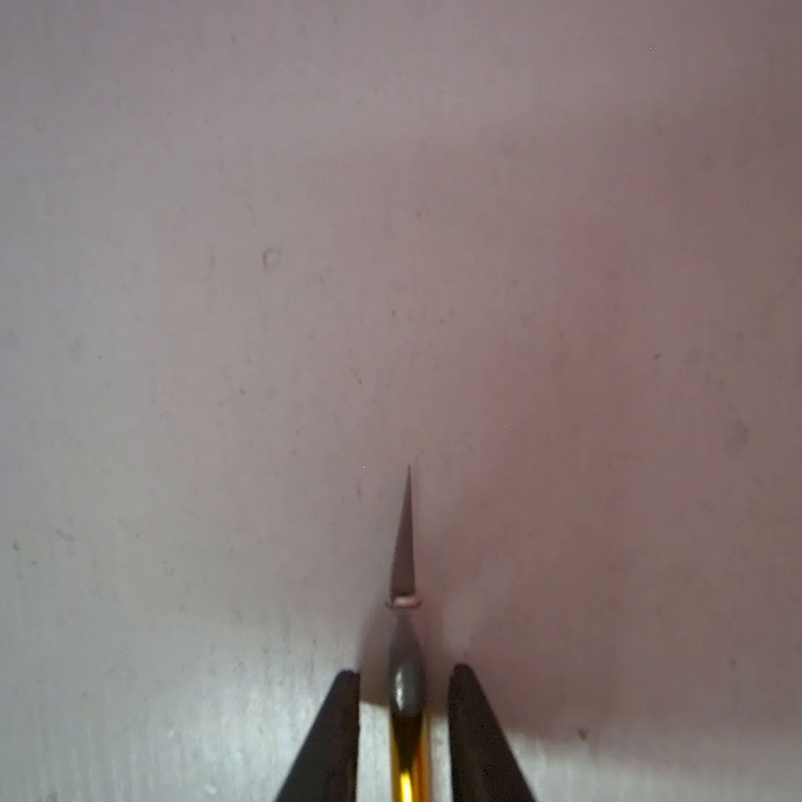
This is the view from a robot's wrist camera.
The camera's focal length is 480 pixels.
Give me the depth of the yellow-handled carving knife @ column 408, row 751. In meters, please. Reply in plain English.
0.093 metres or so.
Horizontal and vertical move so the jaws point at the yellow-handled carving knife @ column 408, row 751 (meters)? Reply in plain English.
About 0.000 metres left and 0.007 metres down.
